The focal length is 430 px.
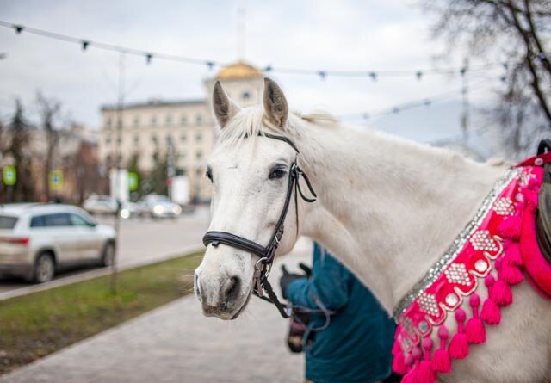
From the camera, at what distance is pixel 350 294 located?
8.79 ft

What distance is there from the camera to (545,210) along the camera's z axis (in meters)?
1.76

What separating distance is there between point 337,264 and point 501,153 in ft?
26.3

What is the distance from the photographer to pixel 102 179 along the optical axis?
52344 millimetres

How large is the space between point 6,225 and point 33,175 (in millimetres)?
36638

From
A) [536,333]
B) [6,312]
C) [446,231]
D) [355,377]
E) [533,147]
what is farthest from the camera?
[533,147]

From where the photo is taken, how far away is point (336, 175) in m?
2.10

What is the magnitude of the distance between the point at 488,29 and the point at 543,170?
24.0 feet

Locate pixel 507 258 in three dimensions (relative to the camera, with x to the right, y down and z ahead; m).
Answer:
(0.95, 0.27, 1.77)

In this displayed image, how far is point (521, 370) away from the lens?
1656 millimetres

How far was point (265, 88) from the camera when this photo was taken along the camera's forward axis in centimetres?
190

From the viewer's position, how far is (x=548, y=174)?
188 cm

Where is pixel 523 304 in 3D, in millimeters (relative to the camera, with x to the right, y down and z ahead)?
(983, 446, 1714)

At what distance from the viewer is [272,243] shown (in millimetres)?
1798

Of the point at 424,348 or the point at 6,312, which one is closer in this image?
the point at 424,348

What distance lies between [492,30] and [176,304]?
778 centimetres

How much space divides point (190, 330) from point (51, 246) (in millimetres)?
5611

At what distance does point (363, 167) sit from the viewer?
2.11 metres

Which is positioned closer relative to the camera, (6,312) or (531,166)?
(531,166)

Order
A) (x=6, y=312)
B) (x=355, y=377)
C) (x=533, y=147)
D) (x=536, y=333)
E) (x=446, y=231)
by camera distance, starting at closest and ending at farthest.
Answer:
1. (x=536, y=333)
2. (x=446, y=231)
3. (x=355, y=377)
4. (x=6, y=312)
5. (x=533, y=147)

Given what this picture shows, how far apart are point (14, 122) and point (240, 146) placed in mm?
36463

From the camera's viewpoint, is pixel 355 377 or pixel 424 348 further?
pixel 355 377

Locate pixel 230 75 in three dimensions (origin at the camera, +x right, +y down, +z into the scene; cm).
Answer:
(-117, -302, 1124)
